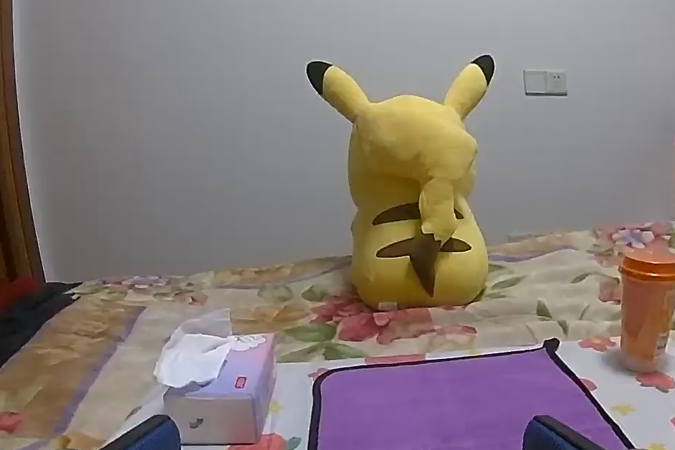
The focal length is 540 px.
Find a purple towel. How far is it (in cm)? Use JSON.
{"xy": [431, 429], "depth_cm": 49.1}
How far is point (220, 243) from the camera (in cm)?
186.8
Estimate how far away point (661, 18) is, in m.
1.64
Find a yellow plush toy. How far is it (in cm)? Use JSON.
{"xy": [420, 249], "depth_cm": 81.5}
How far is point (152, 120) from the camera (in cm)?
171.5
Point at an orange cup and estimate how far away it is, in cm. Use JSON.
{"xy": [650, 271], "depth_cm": 52.4}
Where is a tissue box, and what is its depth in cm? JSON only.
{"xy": [225, 410], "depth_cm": 48.1}
